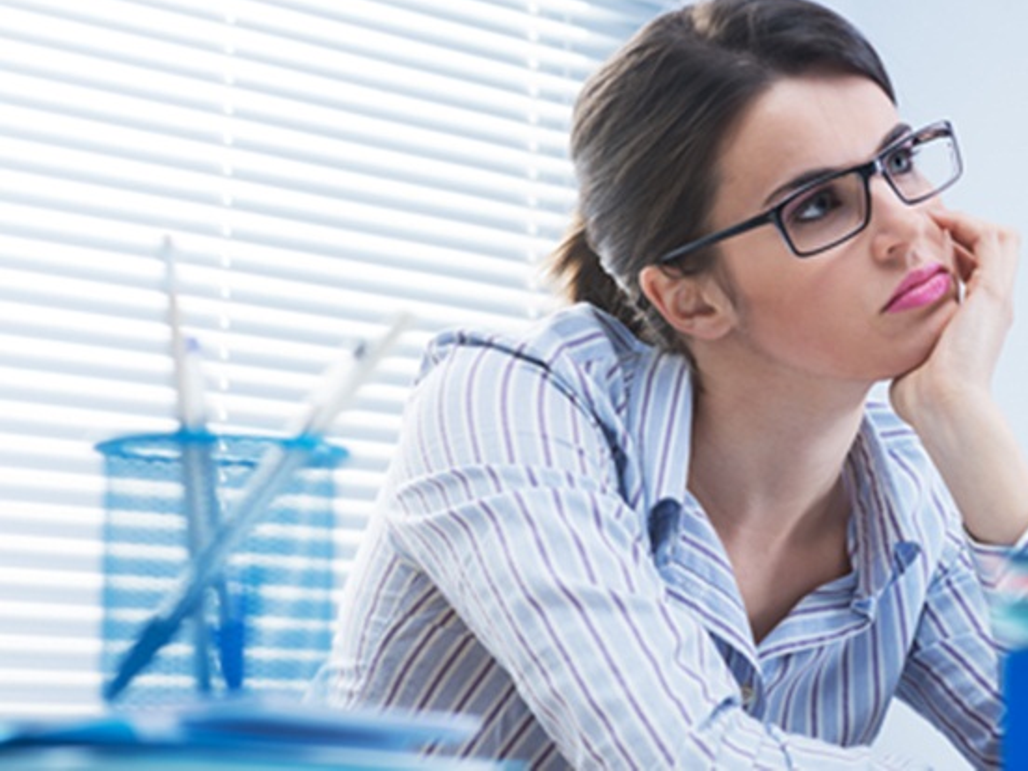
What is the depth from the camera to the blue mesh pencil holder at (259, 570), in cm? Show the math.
Opposite edges: (223, 433), (223, 693)
Real size parallel to the image plane: about 11.5 cm
Size in pixels = 693 - 433 = 260 px
Focal length: about 3060 px
Distance from the camera = focal length * real size / size in pixels = 3060 * 11.5 / 260 = 135.3 cm
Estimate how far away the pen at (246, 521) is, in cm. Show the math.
Opposite edges: (408, 313), (108, 700)
Real size parallel to the image plane: about 20.9 cm
Size in pixels = sqrt((408 - 108)^2 + (700 - 313)^2) = 490 px
Distance from the camera = focal length * real size / size in pixels = 3060 * 20.9 / 490 = 130.5 cm
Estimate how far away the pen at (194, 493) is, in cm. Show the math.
Opposite edges: (174, 242), (205, 695)
Real size parallel to the image plane: about 19.6 cm
Size in pixels = sqrt((205 - 174)^2 + (695 - 242)^2) = 454 px
Distance from the camera = focal length * real size / size in pixels = 3060 * 19.6 / 454 = 132.1 cm
